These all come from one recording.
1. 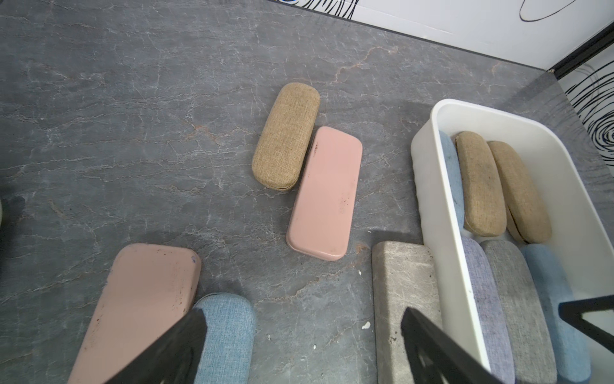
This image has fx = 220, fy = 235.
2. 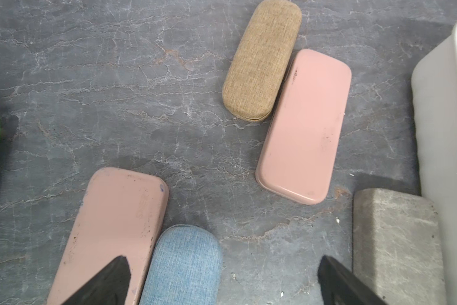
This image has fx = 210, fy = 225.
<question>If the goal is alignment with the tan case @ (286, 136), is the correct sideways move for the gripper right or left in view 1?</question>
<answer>left</answer>
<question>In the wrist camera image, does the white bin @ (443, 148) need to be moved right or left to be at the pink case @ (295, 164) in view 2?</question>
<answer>left</answer>
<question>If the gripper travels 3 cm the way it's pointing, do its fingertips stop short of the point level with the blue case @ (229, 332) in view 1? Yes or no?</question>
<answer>Yes</answer>
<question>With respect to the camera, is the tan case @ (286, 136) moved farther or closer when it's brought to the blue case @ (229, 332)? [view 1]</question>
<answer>closer</answer>
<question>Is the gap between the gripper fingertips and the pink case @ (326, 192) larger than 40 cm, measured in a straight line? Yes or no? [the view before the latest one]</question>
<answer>No</answer>
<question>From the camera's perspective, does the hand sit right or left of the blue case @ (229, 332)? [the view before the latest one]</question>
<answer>right</answer>
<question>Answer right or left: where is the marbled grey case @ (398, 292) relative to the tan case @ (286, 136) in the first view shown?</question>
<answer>right</answer>
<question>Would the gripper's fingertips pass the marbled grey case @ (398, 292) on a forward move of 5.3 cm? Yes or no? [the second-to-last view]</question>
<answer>No</answer>
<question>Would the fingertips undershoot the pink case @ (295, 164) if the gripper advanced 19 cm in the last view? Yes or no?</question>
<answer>No</answer>
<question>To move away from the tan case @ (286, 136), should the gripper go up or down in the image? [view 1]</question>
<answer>down</answer>
